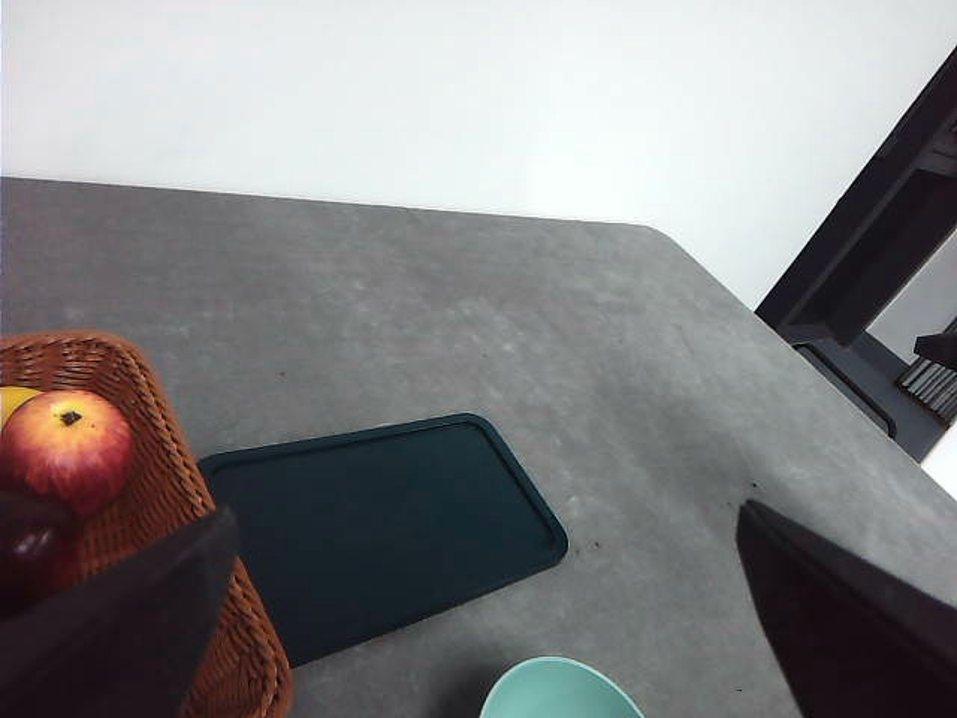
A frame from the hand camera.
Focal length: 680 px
Query: Checking: how far is the brown wicker basket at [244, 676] from my camera right now? (Unit: meters) Use a full sentence.
Result: The brown wicker basket lies at roughly 0.347 m from the camera.
Query: Should the TCP slide left or right to align with the red apple-like fruit at [68, 440]? Use a full sentence.
Result: Measured against the claw, the red apple-like fruit at [68, 440] lies left.
Query: In the left-right direction, how far is the brown wicker basket from the fingers? (Unit: meters) Use a full sentence.
Result: The horizontal offset in the image from the tool tip to the brown wicker basket is 0.126 m to the left.
Query: How far does the red apple-like fruit at [68, 440] lie from the point of view of this shot? (Unit: meters) Use a full sentence.
Result: The camera sees the red apple-like fruit at [68, 440] at a depth of 0.375 m.
